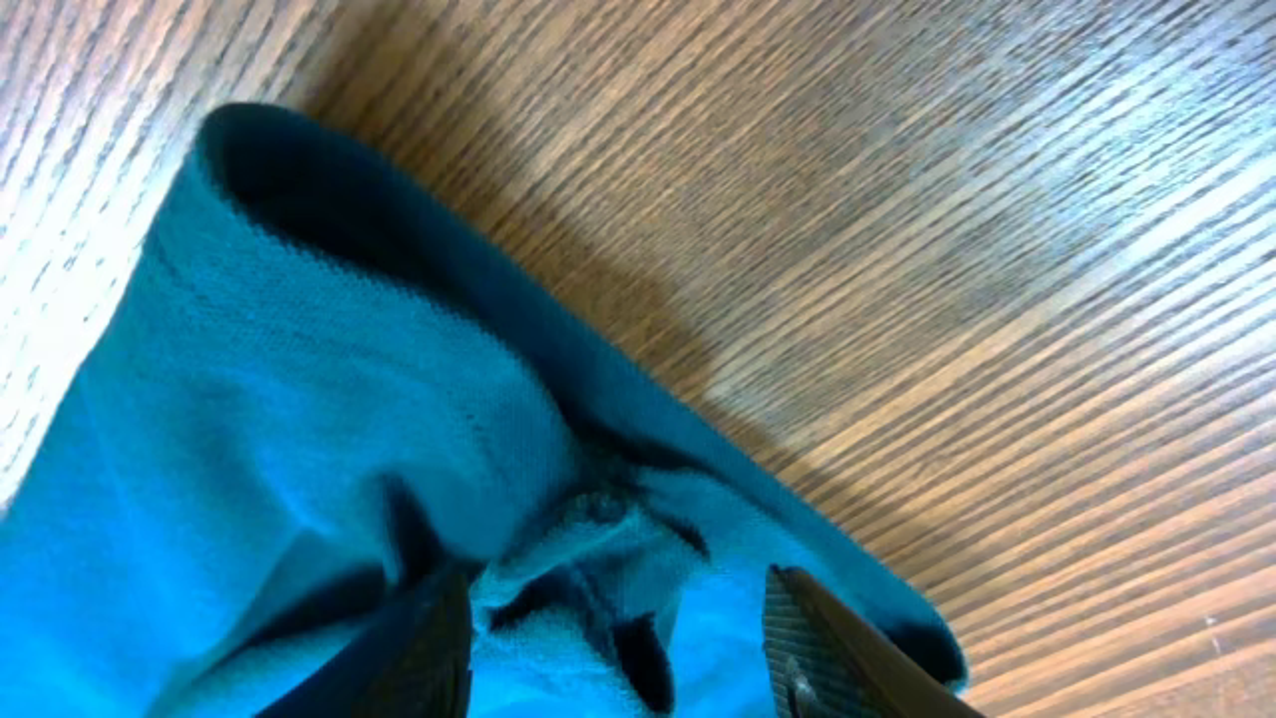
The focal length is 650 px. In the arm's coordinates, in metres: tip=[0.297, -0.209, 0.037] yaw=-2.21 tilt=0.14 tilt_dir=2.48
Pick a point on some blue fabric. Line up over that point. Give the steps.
Blue fabric: pixel (351, 419)
Where the gripper would land: (632, 420)
Error right in the picture ≈ -0.053 m
Error up in the picture ≈ 0.006 m
Picture right, in the arm's axes = (cos(yaw), sin(yaw)) = (cos(-2.21), sin(-2.21)) = (-0.597, -0.803)
Picture up, in the arm's axes = (-sin(yaw), cos(yaw)) = (0.803, -0.597)
Move = error right * picture right + error up * picture up = -0.053 * (-0.597, -0.803) + 0.006 * (0.803, -0.597) = (0.036, 0.039) m
Goal = tip + move = (0.297, -0.209) + (0.036, 0.039) = (0.333, -0.170) m
Distance to move = sqrt(0.036^2 + 0.039^2) = 0.053 m
Lined up already (within 0.02 m)? 0.053 >= 0.02, so no
